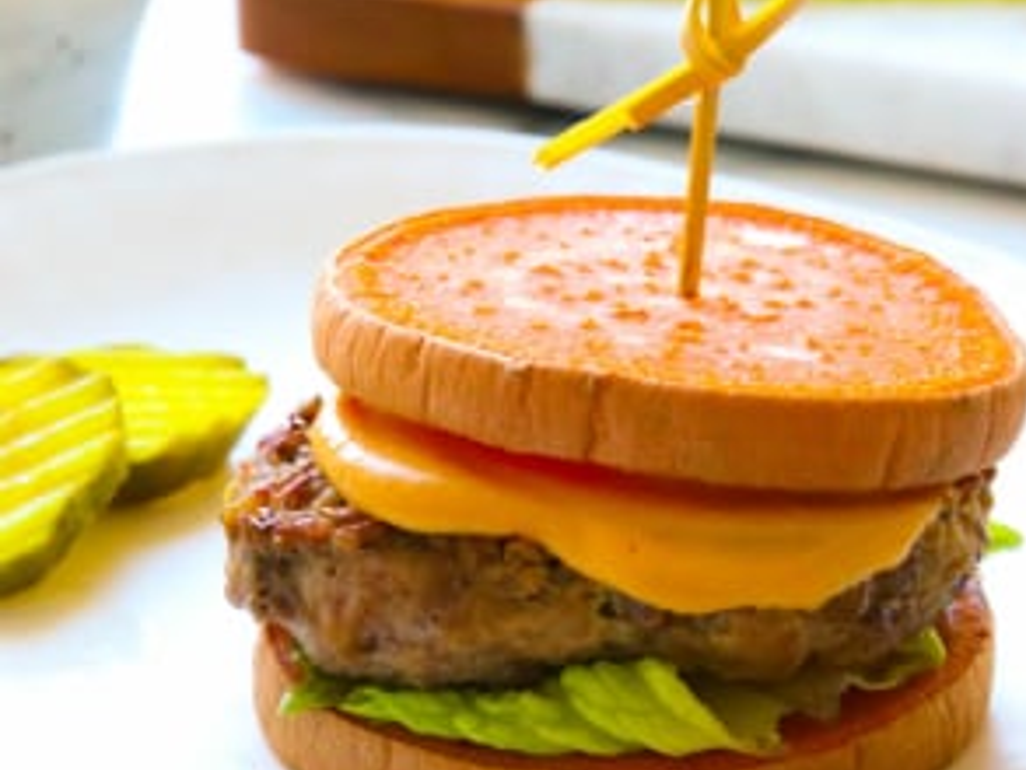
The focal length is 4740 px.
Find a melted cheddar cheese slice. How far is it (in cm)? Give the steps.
Location: (621, 516)
Endpoints: (320, 460), (894, 565)
Size in pixels = √((894 − 320)² + (565 − 460)²) = 584 px
True size ≈ 6.3 cm
Depth = focal length × true size ÷ size in pixels = 4740 × 6.3 ÷ 584 = 51.1 cm
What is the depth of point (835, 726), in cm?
51.7
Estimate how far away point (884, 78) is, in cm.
76.2
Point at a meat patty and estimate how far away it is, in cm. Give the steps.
Location: (534, 593)
Endpoints: (225, 572), (933, 621)
Size in pixels = √((933 − 225)² + (621 − 572)²) = 710 px
True size ≈ 7.7 cm
Depth = focal length × true size ÷ size in pixels = 4740 × 7.7 ÷ 710 = 51.4 cm
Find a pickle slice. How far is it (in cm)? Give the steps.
Location: (173, 411)
Endpoints: (71, 358), (236, 435)
Size in pixels = √((236 − 71)² + (435 − 358)²) = 182 px
True size ≈ 2.4 cm
Depth = focal length × true size ÷ size in pixels = 4740 × 2.4 ÷ 182 = 62.5 cm
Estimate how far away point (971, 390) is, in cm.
51.6
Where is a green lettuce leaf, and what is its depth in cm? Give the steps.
Location: (611, 708)
Endpoints: (281, 708), (940, 659)
Size in pixels = √((940 − 281)² + (708 − 659)²) = 661 px
True size ≈ 7.1 cm
Depth = focal length × true size ÷ size in pixels = 4740 × 7.1 ÷ 661 = 50.9 cm
